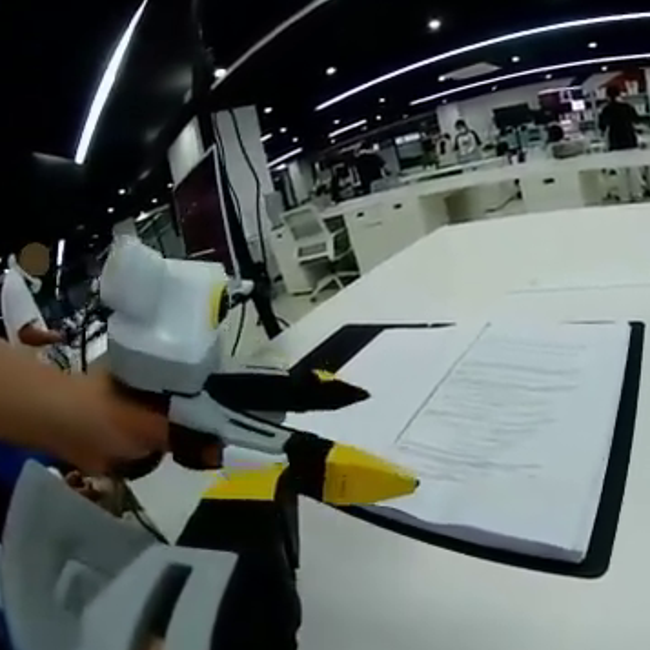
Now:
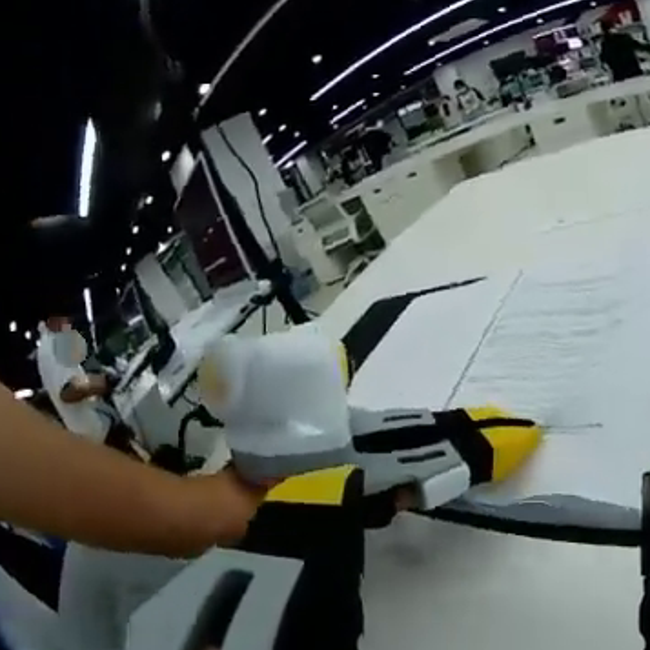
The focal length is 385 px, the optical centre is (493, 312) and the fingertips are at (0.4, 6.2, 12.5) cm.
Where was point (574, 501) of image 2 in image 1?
[504, 531]
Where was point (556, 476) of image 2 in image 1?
[488, 509]
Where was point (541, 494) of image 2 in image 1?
[475, 521]
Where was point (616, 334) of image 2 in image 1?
[563, 396]
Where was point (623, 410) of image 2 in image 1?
[558, 464]
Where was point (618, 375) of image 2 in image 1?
[558, 433]
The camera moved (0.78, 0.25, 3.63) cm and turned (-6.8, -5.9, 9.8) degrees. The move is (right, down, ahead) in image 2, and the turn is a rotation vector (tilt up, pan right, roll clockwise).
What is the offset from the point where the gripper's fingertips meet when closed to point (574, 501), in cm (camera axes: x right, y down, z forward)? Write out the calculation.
In image 1: (504, 531)
Lens distortion: too large to triangulate
Depth by eye: about 19.3 cm
Right of the camera: about 4.5 cm
Down from the camera: about 10.5 cm
From the fingertips = (right, down, depth) - fingertips = (4.5, 10.5, 19.3) - (0.4, 6.2, 12.5) = (4.1, 4.3, 6.8) cm
Would closing now pinch that exact spot? no
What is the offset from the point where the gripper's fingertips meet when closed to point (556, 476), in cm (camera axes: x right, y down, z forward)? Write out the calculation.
In image 1: (488, 509)
Lens distortion: too large to triangulate
Depth by eye: about 21.5 cm
Right of the camera: about 3.8 cm
Down from the camera: about 9.9 cm
From the fingertips = (right, down, depth) - fingertips = (3.8, 9.9, 21.5) - (0.4, 6.2, 12.5) = (3.4, 3.7, 9.0) cm
Would closing now pinch that exact spot? no
